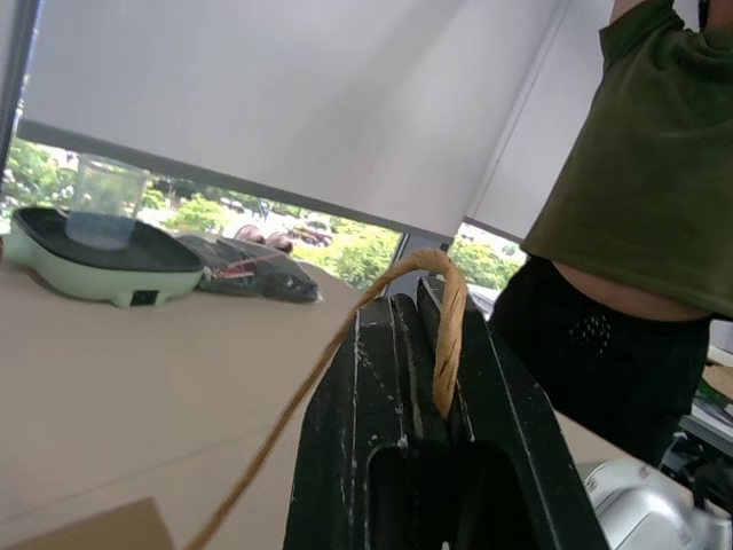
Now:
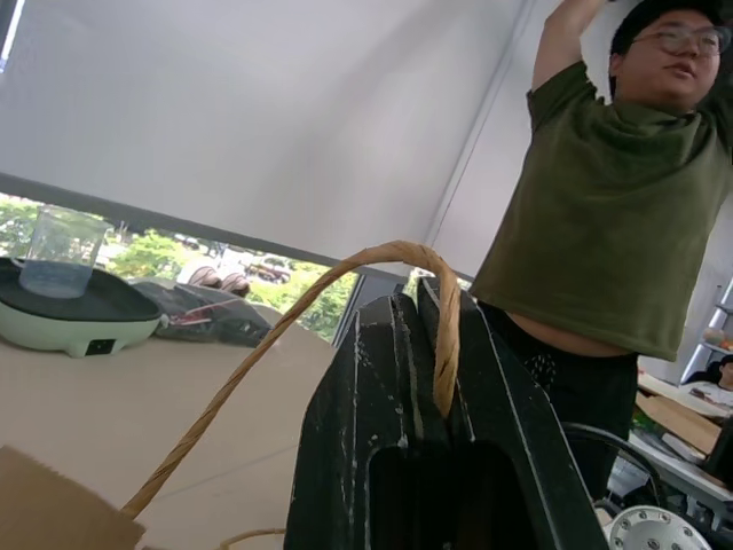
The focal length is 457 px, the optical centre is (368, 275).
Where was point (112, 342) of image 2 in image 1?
[156, 293]
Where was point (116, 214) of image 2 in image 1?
[158, 168]
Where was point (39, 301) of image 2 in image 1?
[84, 252]
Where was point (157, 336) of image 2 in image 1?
[201, 289]
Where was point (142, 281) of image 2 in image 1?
[185, 234]
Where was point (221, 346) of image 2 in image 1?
[265, 301]
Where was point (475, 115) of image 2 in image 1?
[530, 61]
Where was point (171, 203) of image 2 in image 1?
[212, 158]
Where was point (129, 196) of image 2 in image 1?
[171, 150]
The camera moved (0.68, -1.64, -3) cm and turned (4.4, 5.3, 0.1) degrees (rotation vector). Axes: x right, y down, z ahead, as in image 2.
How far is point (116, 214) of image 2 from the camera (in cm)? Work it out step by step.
Same point in image 1: (158, 168)
Lens distortion: small
Without the rotation = (158, 168) rotated by (-4.4, -5.3, -0.1) degrees = (108, 201)
Parallax in y = 201 − 214 = -13 px
Pixels from centre = 201 − 275 = -74 px
Depth = (focal length × move down − pixels from centre × move ahead) ÷ parallax = (457 × (-1.64) − (-74) × (-3)) ÷ (-13) = (-749.48 − 222) ÷ (-13) = -971.48 ÷ (-13) = 74.7 cm
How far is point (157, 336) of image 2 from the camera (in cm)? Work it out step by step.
Same point in image 1: (201, 289)
Lens distortion: small
Without the rotation = (201, 289) rotated by (-4.4, -5.3, -0.1) degrees = (150, 326)
Parallax in y = 326 − 336 = -10 px
Pixels from centre = 326 − 275 = 51 px
Depth = (focal length × move down − pixels from centre × move ahead) ÷ parallax = (457 × (-1.64) − 51 × (-3)) ÷ (-10) = (-749.48 − (-153)) ÷ (-10) = -596.48 ÷ (-10) = 59.6 cm
